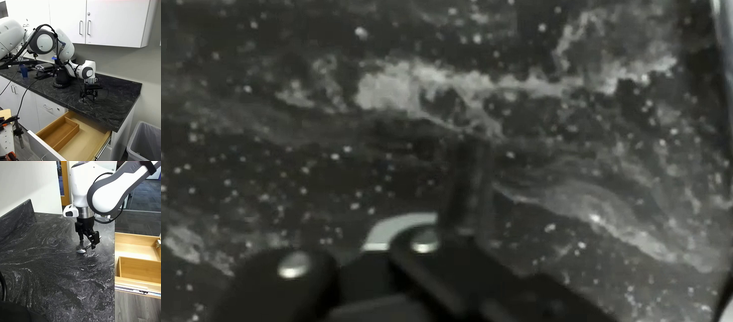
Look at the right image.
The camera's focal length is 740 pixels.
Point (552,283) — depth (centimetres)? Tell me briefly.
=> Measured from the camera, point (552,283) is 9.9 cm away.
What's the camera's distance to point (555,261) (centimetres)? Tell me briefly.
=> In camera coordinates, point (555,261) has a depth of 17.0 cm.
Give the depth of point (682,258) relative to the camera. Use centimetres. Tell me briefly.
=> Measured from the camera, point (682,258) is 16.6 cm away.
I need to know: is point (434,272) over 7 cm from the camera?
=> yes
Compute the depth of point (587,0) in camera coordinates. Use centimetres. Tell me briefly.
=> Along the camera's viewing axis, point (587,0) is 14.8 cm out.
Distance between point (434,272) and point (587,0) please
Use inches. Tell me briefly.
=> The estimated distance from point (587,0) to point (434,272) is 2.7 in.
